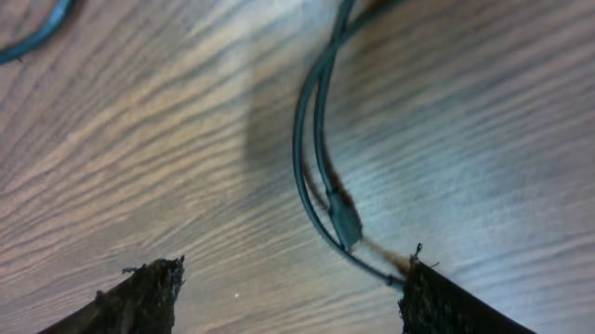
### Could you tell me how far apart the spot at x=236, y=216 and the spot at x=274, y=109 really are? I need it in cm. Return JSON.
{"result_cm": 6.9}

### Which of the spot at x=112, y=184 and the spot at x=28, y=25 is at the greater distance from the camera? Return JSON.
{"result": "spot at x=112, y=184"}

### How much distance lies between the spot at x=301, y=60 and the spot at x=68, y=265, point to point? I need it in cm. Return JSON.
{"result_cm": 23.6}

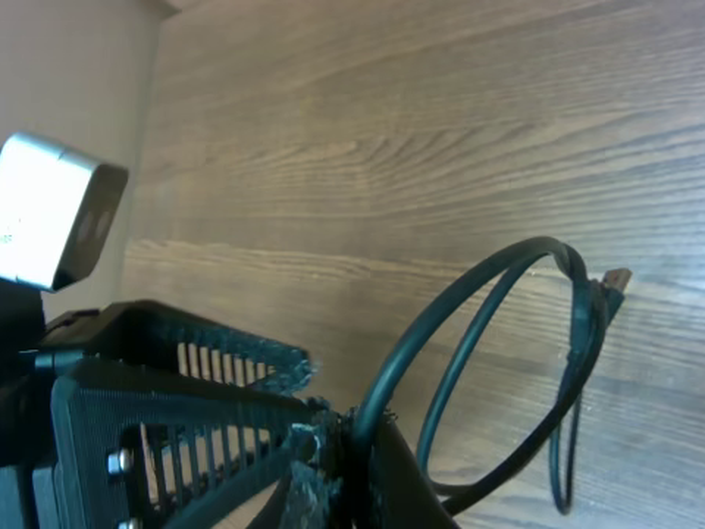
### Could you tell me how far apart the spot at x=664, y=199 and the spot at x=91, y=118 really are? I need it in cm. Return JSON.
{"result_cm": 79.6}

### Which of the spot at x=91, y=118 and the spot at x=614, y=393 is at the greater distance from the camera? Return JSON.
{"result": "spot at x=91, y=118"}

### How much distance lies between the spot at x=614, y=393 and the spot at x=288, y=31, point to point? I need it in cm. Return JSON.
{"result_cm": 53.6}

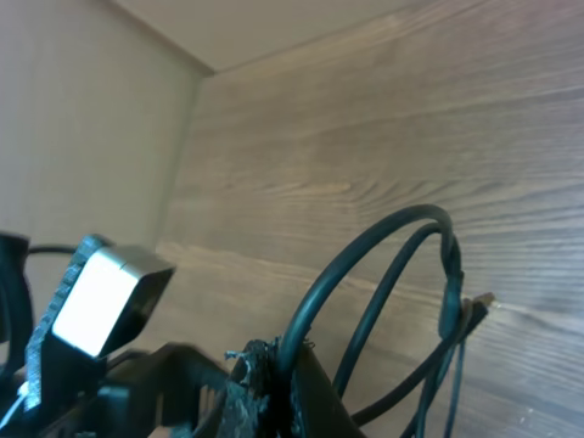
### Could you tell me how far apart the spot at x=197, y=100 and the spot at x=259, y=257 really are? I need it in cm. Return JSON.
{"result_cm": 45.5}

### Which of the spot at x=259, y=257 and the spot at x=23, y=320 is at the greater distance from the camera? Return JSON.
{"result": "spot at x=259, y=257"}

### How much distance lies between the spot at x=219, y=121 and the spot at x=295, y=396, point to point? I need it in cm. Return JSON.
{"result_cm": 77.5}

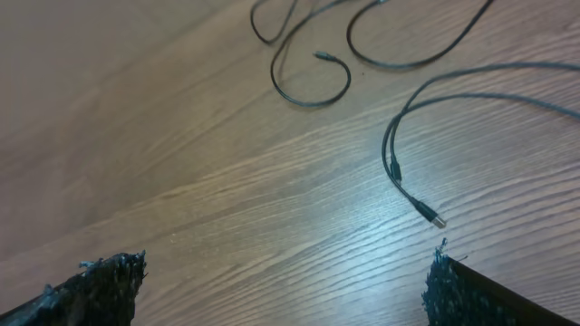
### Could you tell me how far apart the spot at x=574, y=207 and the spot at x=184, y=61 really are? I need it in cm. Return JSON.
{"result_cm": 68.4}

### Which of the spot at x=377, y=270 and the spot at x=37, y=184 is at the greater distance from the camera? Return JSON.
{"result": "spot at x=37, y=184"}

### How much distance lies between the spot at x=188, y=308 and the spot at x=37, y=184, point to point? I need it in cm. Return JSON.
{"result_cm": 56.7}

